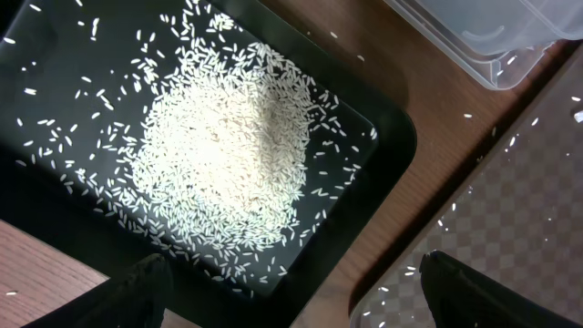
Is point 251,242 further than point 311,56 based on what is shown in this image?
Yes

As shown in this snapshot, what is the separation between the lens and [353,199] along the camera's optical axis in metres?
0.219

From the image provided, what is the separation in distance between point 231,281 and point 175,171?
0.094m

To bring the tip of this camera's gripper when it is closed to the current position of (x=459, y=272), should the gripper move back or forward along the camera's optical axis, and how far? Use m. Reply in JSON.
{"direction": "back", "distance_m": 0.020}

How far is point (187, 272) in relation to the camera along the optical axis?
222 mm

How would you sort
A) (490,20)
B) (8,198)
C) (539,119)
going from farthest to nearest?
1. (539,119)
2. (490,20)
3. (8,198)

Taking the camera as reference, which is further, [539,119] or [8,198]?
[539,119]

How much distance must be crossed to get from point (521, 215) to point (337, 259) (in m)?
0.165

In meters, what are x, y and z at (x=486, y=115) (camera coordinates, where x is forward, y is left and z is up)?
(0.227, -0.149, 0.038)

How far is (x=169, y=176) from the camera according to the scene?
21.0cm

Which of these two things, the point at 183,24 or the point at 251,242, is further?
the point at 251,242

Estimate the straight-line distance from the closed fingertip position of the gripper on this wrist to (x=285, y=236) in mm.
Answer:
131

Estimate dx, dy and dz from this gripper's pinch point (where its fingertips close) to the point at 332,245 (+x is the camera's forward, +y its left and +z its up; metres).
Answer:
(0.117, -0.029, -0.024)

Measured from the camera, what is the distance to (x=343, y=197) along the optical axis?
0.735ft

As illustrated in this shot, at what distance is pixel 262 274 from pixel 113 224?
0.116 m

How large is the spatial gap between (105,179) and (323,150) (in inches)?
6.18

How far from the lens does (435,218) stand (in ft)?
0.768

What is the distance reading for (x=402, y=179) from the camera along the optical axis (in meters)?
0.229

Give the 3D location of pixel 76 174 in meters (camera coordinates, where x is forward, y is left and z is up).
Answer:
(0.206, 0.153, -0.007)

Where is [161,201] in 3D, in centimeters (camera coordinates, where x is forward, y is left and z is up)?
(21.3, 9.6, -2.7)

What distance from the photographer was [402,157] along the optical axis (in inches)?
7.78

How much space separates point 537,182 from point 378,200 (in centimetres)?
14.8

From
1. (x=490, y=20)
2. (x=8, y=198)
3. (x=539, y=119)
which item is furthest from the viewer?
(x=539, y=119)

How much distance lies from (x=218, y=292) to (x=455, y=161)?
0.210 m

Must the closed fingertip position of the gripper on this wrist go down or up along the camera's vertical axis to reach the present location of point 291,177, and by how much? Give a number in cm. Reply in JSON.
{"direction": "up", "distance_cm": 2.4}

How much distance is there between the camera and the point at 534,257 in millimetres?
248

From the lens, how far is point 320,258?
21.5 cm
